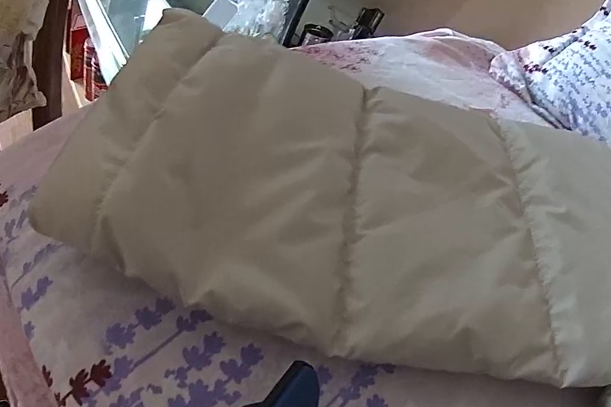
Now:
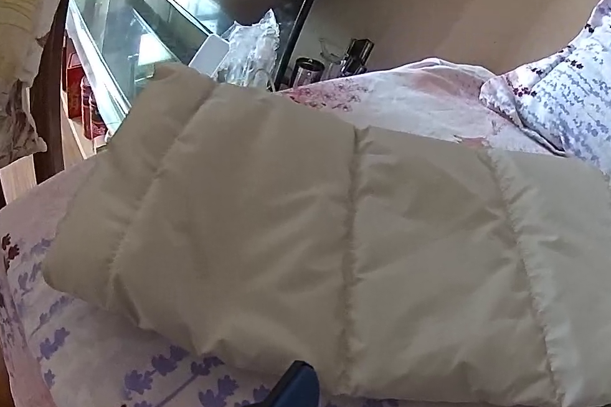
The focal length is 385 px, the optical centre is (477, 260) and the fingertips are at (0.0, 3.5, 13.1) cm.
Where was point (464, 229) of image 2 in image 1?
[472, 194]
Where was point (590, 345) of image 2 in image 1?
[594, 321]
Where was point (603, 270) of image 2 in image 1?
[610, 247]
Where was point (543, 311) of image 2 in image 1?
[548, 283]
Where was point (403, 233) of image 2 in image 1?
[410, 193]
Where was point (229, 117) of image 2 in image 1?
[236, 64]
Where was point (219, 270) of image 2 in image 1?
[214, 218]
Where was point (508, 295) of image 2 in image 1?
[515, 263]
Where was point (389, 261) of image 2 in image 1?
[394, 219]
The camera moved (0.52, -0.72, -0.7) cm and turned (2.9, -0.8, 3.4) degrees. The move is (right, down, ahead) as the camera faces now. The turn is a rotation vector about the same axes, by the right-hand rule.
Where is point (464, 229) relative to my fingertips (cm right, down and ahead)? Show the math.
Match in image 1: (472, 194)
Lens distortion: small
With the camera's turn undone = (472, 194) rotated by (-2.9, 0.8, -3.4) degrees = (474, 214)
Parallax in y = 214 - 229 = -15 px
Pixels from centre = 214 - 260 = -46 px
Depth = (focal length * move down - pixels from centre * move ahead) / parallax = (385 * (-0.72) - (-46) * (-0.7)) / (-15) = (-277.2 - 32.2) / (-15) = -309.4 / (-15) = 20.6 cm
Right of the camera = (x - centre x) * depth / focal length = (464 - 477) * 20.6 / 385 = -0.7 cm
Down from the camera = (y - centre y) * depth / focal length = (229 - 260) * 20.6 / 385 = -1.7 cm
From the fingertips = (right, down, depth) - fingertips = (-0.7, -1.7, 20.6) - (0.0, 3.5, 13.1) = (-0.7, -5.2, 7.5) cm
Would closing now pinch that exact spot? no
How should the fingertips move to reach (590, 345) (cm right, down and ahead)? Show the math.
Match in image 1: (594, 321)
Lens distortion: small
With the camera's turn undone = (594, 321) rotated by (-2.9, 0.8, -3.4) degrees = (605, 334)
Parallax in x = 605 - 590 = 15 px
Pixels from centre = 605 - 477 = 128 px
Depth = (focal length * move right - pixels from centre * move ahead) / parallax = (385 * 0.52 - 128 * (-0.7)) / 15 = (200.2 - (-89.6)) / 15 = 289.8 / 15 = 19.3 cm
Right of the camera ≈ 5.9 cm
Down from the camera ≈ 4.5 cm
From the fingertips = (right, down, depth) - fingertips = (5.9, 4.5, 19.3) - (0.0, 3.5, 13.1) = (5.9, 1.0, 6.2) cm
Would closing now pinch that exact spot? no
